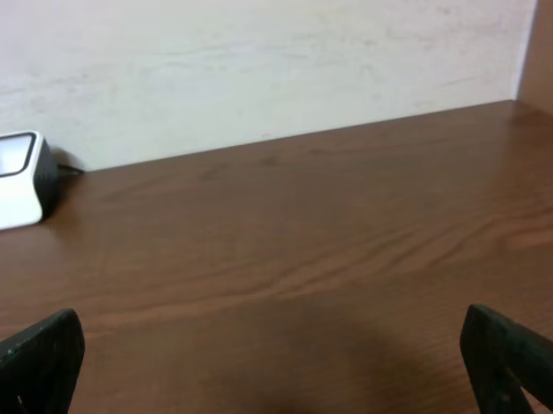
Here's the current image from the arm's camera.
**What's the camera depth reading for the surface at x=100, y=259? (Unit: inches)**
15.3in

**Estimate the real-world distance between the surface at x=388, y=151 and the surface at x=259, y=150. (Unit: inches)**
7.4in

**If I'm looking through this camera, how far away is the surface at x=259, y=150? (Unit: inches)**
22.5in

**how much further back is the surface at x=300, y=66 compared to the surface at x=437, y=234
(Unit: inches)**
6.9in

